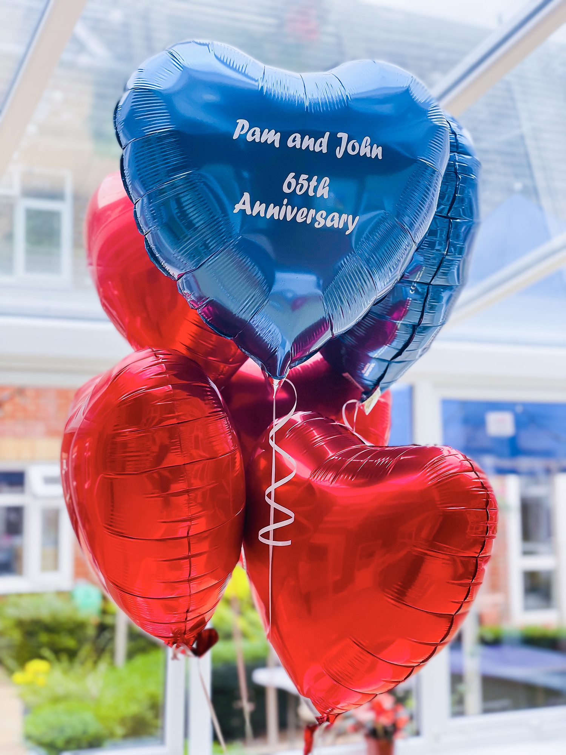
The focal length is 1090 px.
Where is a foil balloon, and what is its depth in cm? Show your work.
Location: (280, 188)
Edges: (114, 114), (413, 250)
Apparent size = sqrt((413 - 114)^2 + (250 - 114)^2) = 328 px
Real size ≈ 40.2 cm
Distance from the camera = focal length * real size / apparent size = 1090 * 40.2 / 328 = 133.6 cm
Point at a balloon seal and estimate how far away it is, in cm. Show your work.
Location: (197, 644)
Edges: (173, 654), (217, 635)
Apparent size = sqrt((217 - 173)^2 + (654 - 635)^2) = 48 px
Real size ≈ 7.5 cm
Distance from the camera = focal length * real size / apparent size = 1090 * 7.5 / 48 = 170.3 cm
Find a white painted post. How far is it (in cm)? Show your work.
Location: (440, 663)
Edges: (425, 382), (434, 748)
Apparent size = sqrt((434 - 425)^2 + (748 - 382)^2) = 366 px
Real size ≈ 112.0 cm
Distance from the camera = focal length * real size / apparent size = 1090 * 112.0 / 366 = 333.6 cm
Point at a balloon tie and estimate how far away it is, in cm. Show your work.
Location: (273, 489)
Edges: (268, 636), (286, 378)
Apparent size = sqrt((286 - 268)^2 + (636 - 378)^2) = 259 px
Real size ≈ 33.6 cm
Distance from the camera = focal length * real size / apparent size = 1090 * 33.6 / 259 = 141.4 cm
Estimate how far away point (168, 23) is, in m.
2.08
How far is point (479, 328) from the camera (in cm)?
341.6
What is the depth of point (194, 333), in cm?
154.1
